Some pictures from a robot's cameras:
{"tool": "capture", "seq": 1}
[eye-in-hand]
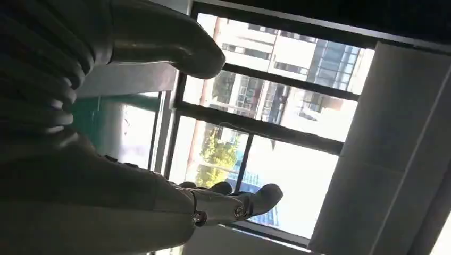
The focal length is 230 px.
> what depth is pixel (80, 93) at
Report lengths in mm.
about 429mm
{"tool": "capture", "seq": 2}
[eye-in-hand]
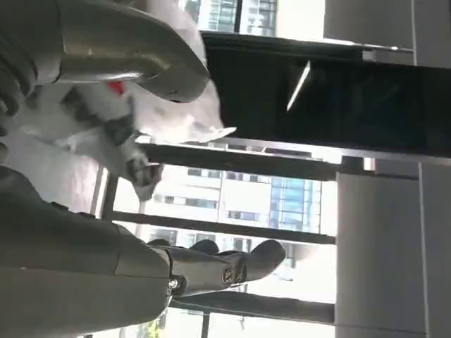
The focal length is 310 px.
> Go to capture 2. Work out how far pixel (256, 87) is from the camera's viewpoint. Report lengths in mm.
about 459mm
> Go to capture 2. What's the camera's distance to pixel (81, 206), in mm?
about 735mm
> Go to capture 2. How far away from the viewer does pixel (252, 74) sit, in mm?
about 461mm
